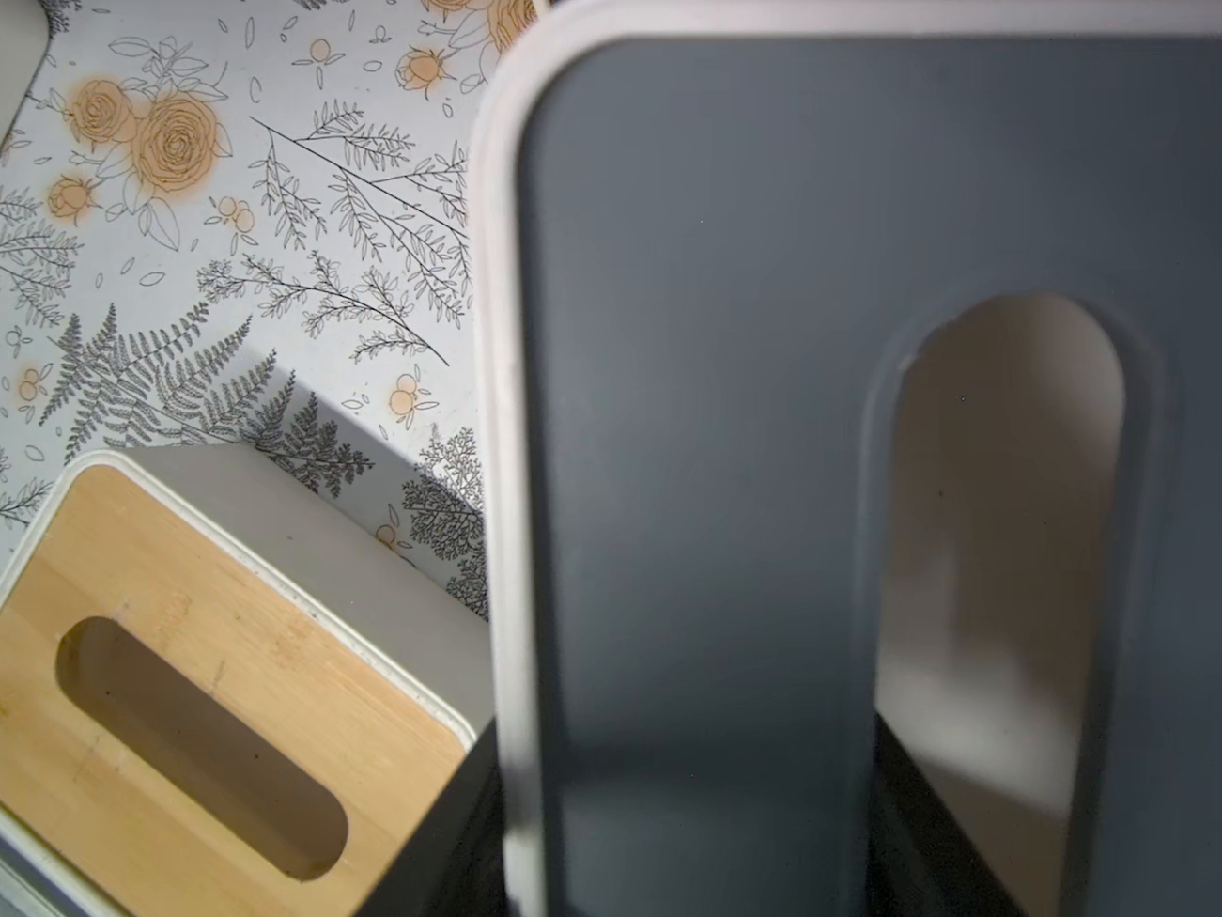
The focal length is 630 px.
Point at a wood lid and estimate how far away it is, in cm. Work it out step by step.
Position in the image: (158, 699)
Opposite edges: (77, 868), (289, 600)
Span in the image = sqrt((289 - 77)^2 + (868 - 600)^2) = 342 px
Real span: about 11.1 cm
Distance = focal length * real span / span in the image = 630 * 11.1 / 342 = 20.4 cm
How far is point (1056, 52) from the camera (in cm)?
6.4
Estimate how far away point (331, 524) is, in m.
0.251
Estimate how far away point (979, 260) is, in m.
0.067
